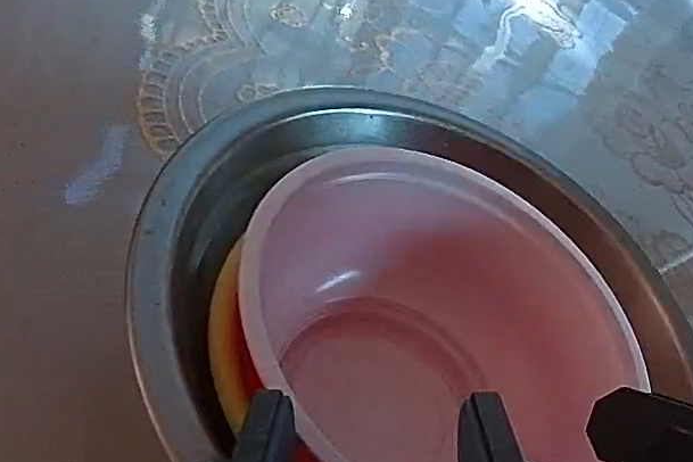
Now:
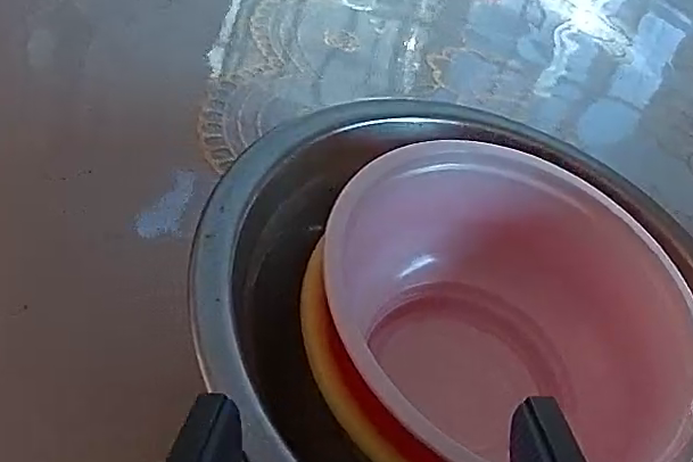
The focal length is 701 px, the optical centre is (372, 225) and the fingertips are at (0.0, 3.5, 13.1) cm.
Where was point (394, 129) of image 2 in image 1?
[331, 125]
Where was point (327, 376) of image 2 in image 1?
[232, 394]
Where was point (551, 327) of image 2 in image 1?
[475, 346]
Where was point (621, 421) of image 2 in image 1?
[545, 441]
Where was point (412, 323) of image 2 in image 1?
[329, 340]
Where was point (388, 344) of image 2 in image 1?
[303, 361]
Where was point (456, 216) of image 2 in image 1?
[383, 229]
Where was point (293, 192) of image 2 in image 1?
[228, 190]
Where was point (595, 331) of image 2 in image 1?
[522, 352]
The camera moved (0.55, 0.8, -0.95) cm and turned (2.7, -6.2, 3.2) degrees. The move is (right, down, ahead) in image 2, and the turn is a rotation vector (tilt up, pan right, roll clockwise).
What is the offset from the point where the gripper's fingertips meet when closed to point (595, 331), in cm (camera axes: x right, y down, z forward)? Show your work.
In image 1: (522, 352)
Lens distortion: too large to triangulate
Depth ≈ 21.1 cm
Right of the camera ≈ 7.0 cm
Down from the camera ≈ 3.3 cm
Offset = (right, down, depth) - fingertips = (7.0, 3.3, 21.1) - (0.0, 3.5, 13.1) = (7.0, -0.2, 8.0) cm
Between the fingers? no
